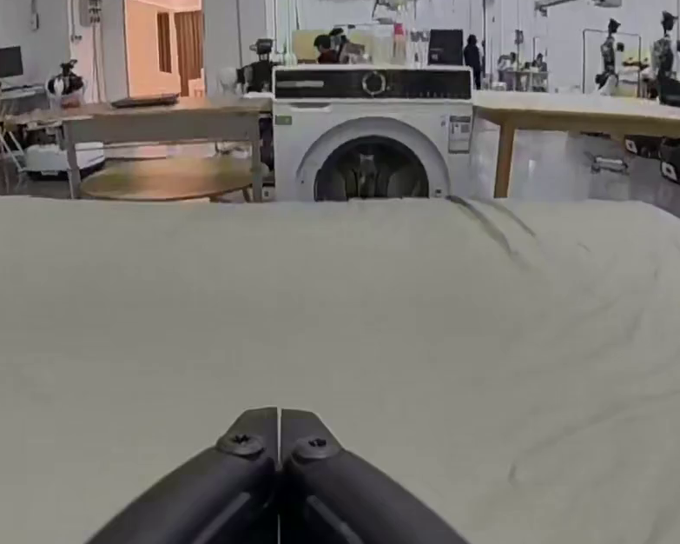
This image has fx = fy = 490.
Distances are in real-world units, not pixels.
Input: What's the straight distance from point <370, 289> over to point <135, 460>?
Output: ~37.1 cm.
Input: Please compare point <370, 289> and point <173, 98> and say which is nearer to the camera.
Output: Point <370, 289>.
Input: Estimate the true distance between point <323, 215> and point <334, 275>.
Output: ~28.6 cm.
